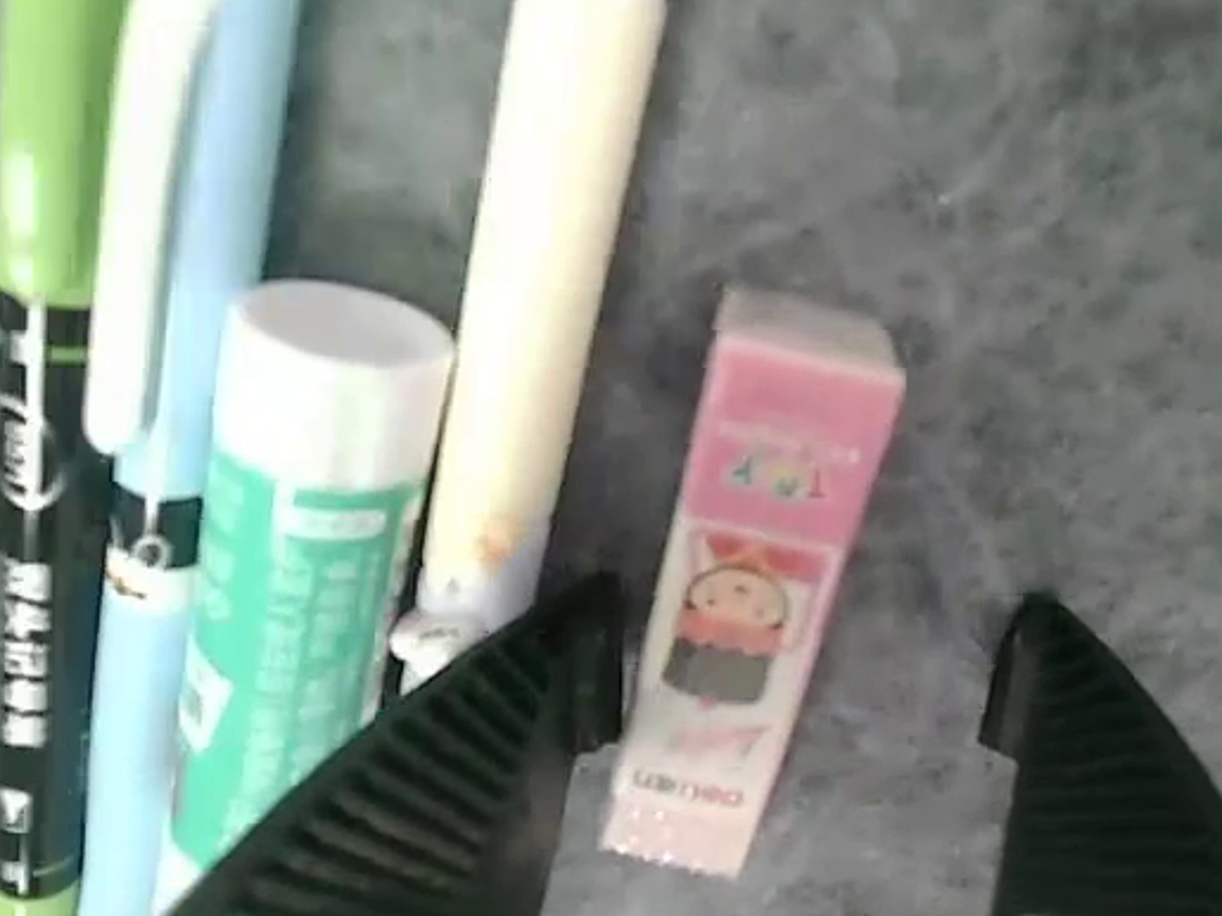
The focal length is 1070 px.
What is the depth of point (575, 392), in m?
0.104
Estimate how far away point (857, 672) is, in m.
0.122
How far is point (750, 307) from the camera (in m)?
0.102
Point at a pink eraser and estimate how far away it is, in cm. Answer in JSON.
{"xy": [803, 395], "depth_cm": 9.5}
